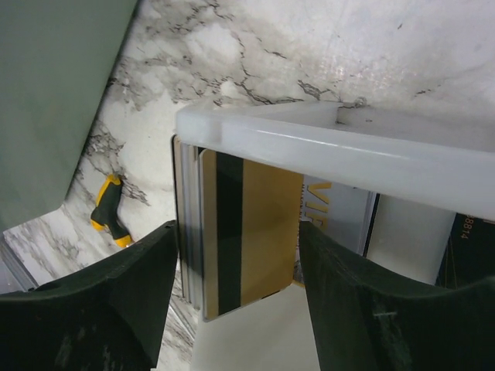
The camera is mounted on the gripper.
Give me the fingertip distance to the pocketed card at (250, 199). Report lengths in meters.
0.022 m
